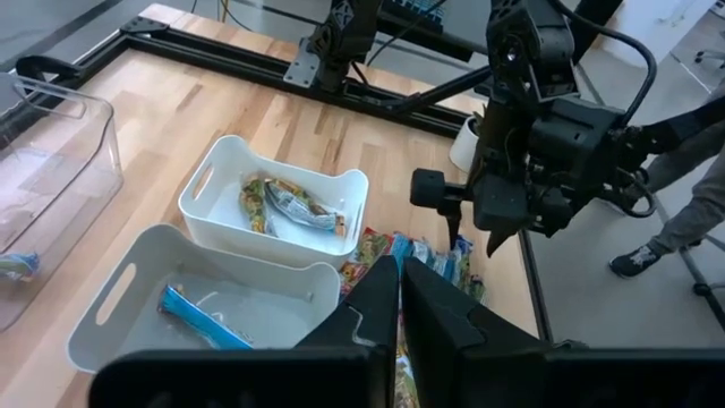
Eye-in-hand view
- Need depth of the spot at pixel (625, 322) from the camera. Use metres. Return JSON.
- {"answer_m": 1.611}
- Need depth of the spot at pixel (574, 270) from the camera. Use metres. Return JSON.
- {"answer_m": 1.737}
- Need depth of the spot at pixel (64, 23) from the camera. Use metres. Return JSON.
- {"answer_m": 2.005}
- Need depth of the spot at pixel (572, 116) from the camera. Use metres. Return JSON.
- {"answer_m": 0.336}
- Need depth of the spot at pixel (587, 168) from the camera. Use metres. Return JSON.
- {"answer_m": 0.332}
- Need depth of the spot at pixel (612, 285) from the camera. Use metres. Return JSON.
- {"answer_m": 1.739}
